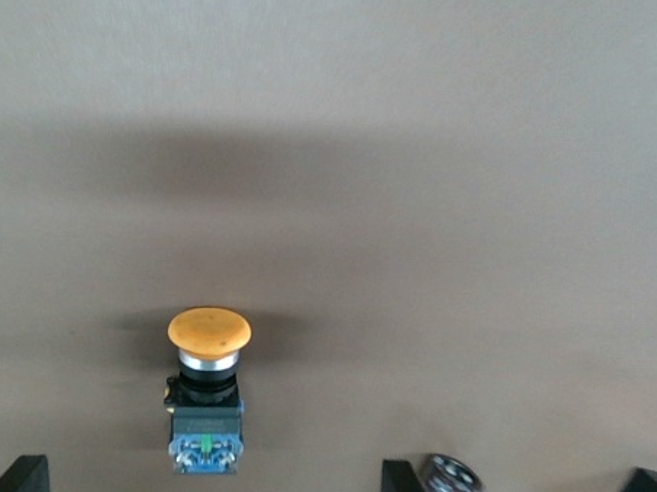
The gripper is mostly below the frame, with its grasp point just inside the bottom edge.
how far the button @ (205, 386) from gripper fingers Approx. 102 millimeters.
